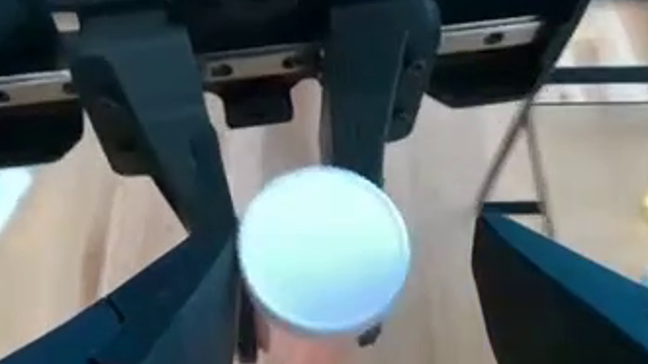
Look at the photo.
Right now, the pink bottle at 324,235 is 0.4 in from the gripper tips.
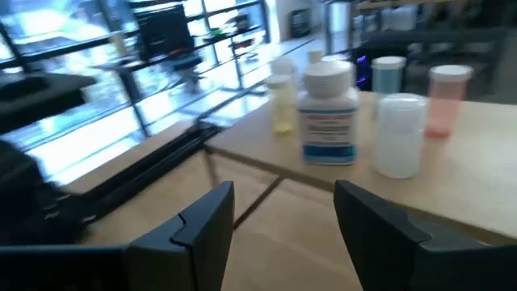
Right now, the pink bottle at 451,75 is 7.7 in from the gripper tips.
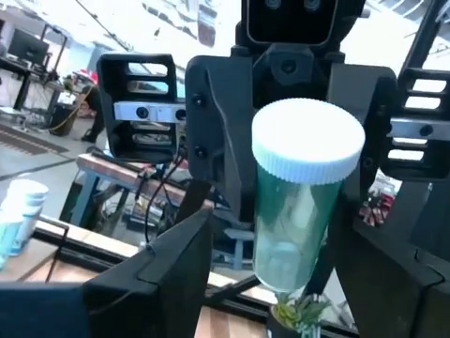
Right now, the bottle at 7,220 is 13.8 in from the gripper tips.
